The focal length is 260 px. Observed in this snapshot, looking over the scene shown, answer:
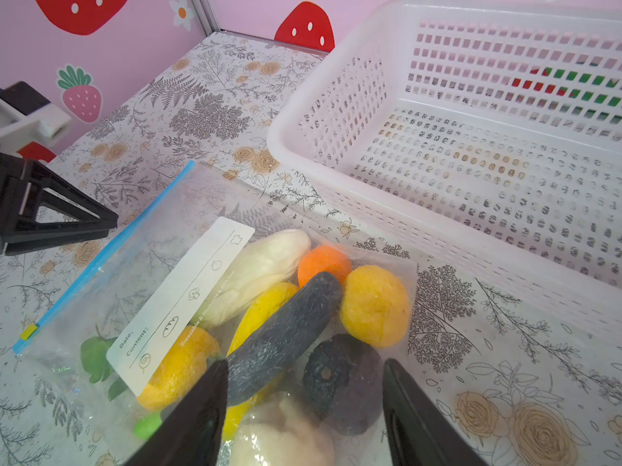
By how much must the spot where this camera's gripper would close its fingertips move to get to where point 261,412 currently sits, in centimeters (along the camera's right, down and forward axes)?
(-2.9, 6.0, 7.5)

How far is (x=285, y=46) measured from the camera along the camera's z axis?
509 millimetres

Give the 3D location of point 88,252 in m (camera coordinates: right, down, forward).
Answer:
(-0.296, 0.024, 0.341)

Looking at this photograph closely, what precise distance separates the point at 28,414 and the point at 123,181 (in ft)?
0.918

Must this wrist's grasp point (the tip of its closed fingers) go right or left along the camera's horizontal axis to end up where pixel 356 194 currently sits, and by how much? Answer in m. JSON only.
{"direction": "right", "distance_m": 0.036}

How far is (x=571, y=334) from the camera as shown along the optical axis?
219 mm

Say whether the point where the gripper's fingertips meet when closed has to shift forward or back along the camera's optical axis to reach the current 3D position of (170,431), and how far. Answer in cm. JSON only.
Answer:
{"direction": "back", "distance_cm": 3.2}

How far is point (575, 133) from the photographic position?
0.289 meters

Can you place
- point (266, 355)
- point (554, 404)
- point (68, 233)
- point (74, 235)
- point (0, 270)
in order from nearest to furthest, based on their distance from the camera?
point (266, 355) < point (554, 404) < point (68, 233) < point (74, 235) < point (0, 270)

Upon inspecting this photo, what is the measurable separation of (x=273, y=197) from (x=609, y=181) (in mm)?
355

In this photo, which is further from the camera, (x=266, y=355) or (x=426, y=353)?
(x=426, y=353)

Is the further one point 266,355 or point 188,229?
point 188,229

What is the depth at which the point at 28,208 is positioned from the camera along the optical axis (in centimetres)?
21.6

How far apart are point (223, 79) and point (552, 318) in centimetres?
56.6

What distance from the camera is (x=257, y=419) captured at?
16.6 centimetres

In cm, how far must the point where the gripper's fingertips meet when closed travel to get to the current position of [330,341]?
9.3

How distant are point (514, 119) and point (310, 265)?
0.301 m

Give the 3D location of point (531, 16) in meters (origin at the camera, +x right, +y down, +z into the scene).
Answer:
(0.216, -0.199, 0.256)

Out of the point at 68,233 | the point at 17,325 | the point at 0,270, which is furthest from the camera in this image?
the point at 0,270

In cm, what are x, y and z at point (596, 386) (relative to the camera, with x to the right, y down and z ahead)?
(21.1, 10.7, 20.2)

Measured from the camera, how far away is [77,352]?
277mm

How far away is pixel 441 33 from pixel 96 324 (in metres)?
0.502

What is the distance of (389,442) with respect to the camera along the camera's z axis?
88 millimetres

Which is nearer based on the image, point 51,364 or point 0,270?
point 51,364

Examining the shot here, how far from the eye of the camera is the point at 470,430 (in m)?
0.201

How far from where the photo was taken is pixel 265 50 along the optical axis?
0.511 meters

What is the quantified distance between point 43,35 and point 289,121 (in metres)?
0.524
